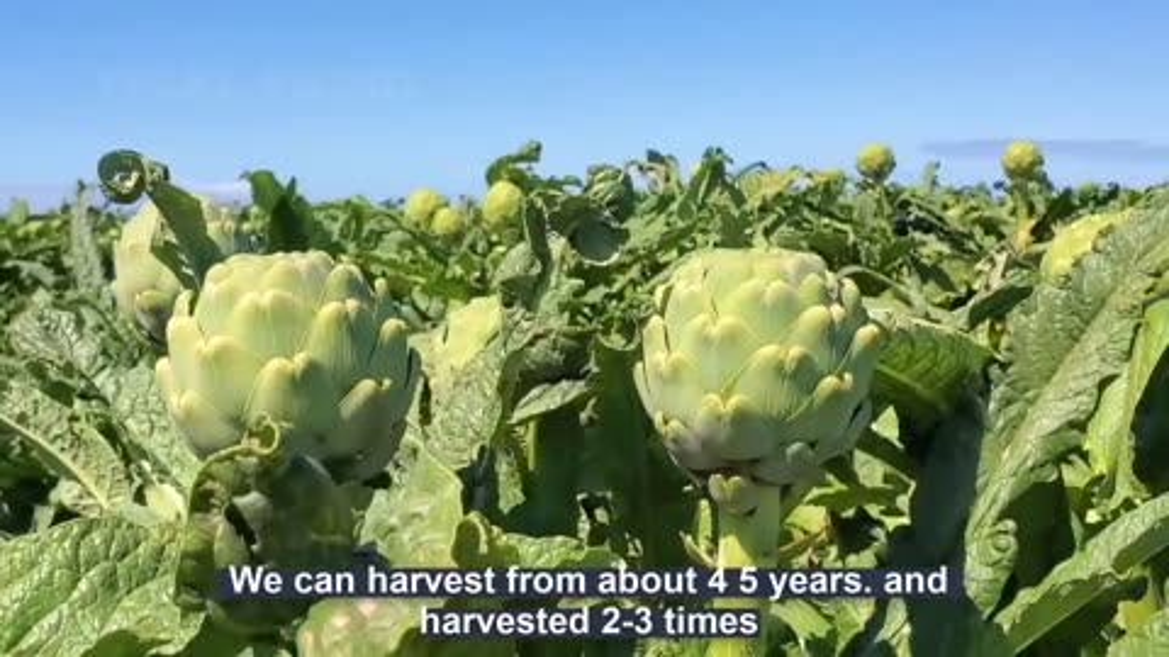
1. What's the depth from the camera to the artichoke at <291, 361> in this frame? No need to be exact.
Roughly 1.06 m.
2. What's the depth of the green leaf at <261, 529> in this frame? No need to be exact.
Roughly 0.99 m.
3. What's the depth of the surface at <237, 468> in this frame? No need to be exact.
Roughly 0.98 m.
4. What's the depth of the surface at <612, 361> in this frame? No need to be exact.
Roughly 1.25 m.
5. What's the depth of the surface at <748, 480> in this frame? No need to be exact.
Roughly 1.11 m.
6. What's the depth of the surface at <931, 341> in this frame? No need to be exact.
Roughly 1.22 m.
